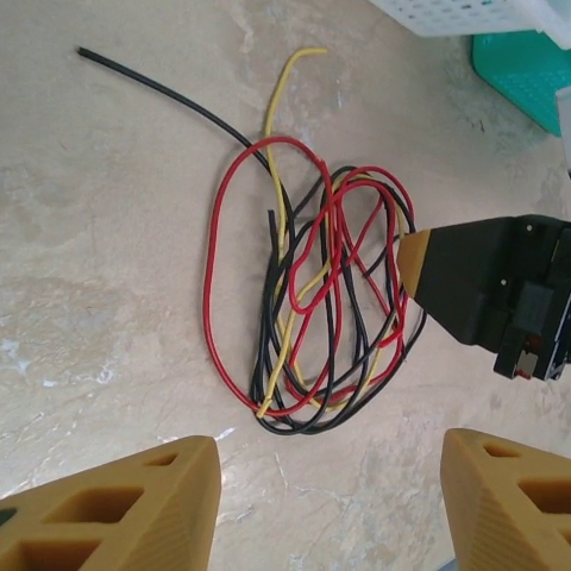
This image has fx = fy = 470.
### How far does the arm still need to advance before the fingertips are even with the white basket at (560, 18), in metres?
Approx. 0.236 m.

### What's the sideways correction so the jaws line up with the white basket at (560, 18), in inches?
Right 5.3 in.

